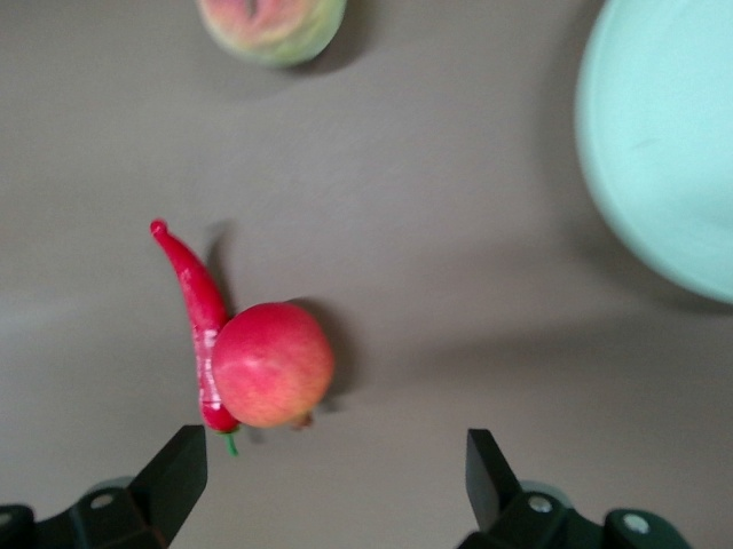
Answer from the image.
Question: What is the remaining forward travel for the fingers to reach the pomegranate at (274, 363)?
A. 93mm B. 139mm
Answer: A

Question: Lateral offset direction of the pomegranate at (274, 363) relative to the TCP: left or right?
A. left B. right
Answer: A

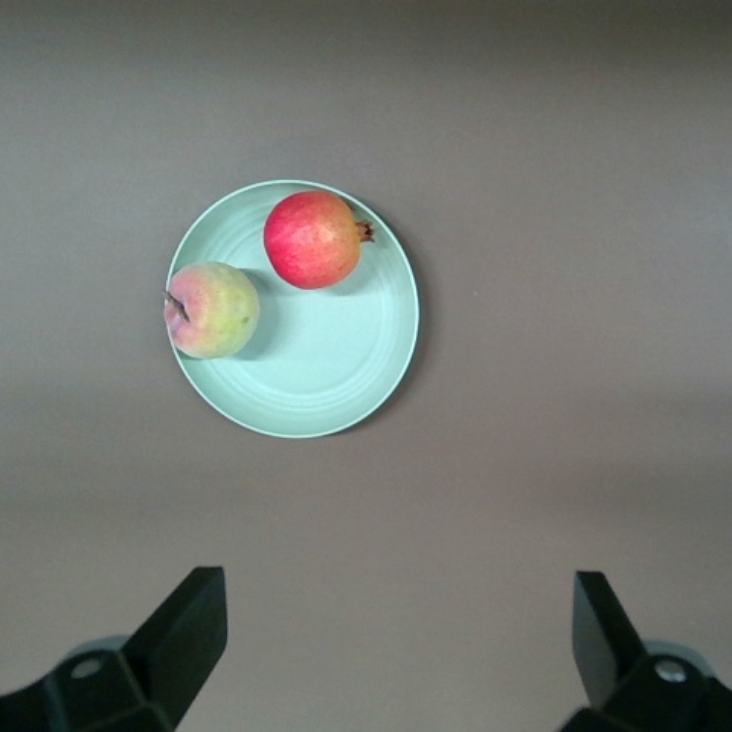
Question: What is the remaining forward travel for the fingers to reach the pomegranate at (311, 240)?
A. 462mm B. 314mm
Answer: B

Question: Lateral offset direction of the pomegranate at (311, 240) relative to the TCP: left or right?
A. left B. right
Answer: A

